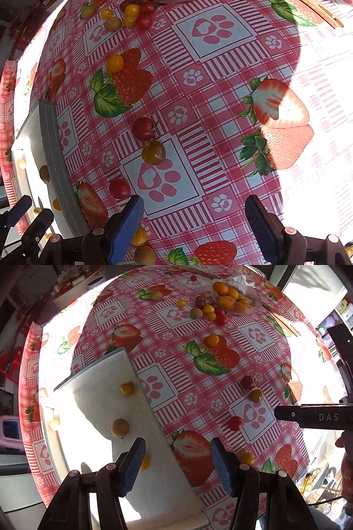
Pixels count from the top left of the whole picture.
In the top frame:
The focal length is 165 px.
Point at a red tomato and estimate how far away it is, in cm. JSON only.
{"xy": [144, 129], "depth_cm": 14.5}
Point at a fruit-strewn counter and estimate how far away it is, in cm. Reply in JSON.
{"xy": [225, 84], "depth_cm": 14.5}
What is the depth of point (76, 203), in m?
0.188
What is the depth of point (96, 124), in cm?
17.6
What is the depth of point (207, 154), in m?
0.152
